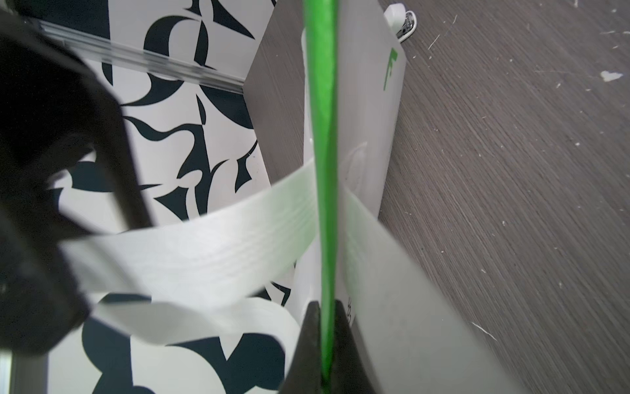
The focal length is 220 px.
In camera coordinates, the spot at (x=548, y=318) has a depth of 7.9 inches.
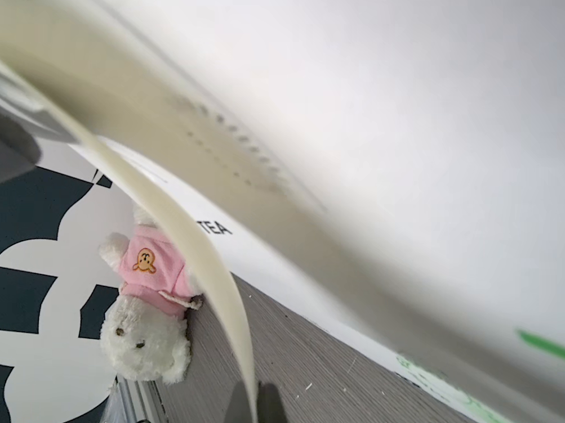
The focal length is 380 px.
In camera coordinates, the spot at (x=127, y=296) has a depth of 20.4 inches.
